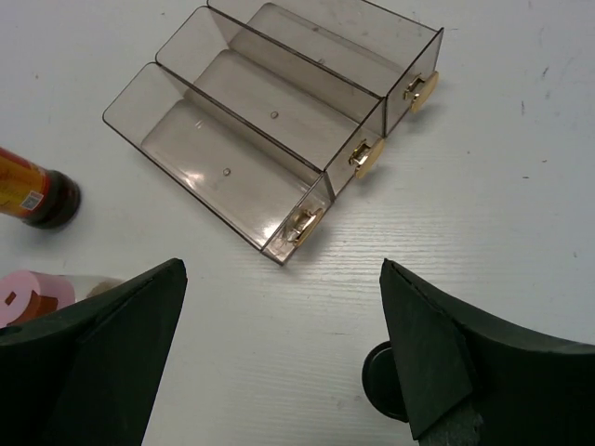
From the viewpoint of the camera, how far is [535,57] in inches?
13.49

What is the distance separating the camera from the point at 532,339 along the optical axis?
0.238ft

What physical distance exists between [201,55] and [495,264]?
1.203 feet

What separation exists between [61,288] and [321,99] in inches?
11.35

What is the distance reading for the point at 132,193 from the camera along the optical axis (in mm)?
395

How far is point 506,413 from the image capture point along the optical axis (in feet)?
0.211

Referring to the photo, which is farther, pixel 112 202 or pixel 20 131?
pixel 20 131

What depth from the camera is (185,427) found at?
1.037 ft

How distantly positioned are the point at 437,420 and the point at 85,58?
557 mm

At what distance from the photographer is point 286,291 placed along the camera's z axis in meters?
0.331

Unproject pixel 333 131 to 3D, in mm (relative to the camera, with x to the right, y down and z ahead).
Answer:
(35, -97, 365)

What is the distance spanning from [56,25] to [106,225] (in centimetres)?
32.1

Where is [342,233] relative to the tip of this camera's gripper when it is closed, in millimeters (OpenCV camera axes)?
(47, -12, 186)

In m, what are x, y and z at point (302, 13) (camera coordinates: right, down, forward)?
(0.005, -0.241, 0.404)

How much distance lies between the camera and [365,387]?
0.664 feet

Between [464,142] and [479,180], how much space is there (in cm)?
4.0

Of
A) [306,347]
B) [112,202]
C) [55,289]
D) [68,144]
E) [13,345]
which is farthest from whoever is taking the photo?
[68,144]

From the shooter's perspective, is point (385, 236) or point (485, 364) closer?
point (485, 364)

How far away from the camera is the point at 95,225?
0.394 metres

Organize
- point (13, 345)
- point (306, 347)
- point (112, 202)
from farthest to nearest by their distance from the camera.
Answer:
point (112, 202) → point (306, 347) → point (13, 345)

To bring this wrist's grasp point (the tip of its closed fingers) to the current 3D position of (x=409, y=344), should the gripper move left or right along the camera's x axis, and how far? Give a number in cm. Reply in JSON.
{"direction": "right", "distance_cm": 4.1}

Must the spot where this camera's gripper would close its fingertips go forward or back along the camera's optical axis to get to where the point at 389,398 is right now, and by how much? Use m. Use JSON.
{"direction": "forward", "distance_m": 0.048}

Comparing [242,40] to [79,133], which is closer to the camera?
[242,40]

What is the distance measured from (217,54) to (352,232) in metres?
0.267

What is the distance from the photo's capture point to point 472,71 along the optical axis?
35.2cm

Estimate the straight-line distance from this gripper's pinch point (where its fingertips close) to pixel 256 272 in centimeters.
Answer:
19.7

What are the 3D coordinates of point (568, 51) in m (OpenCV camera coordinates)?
(0.253, -0.166, 0.337)
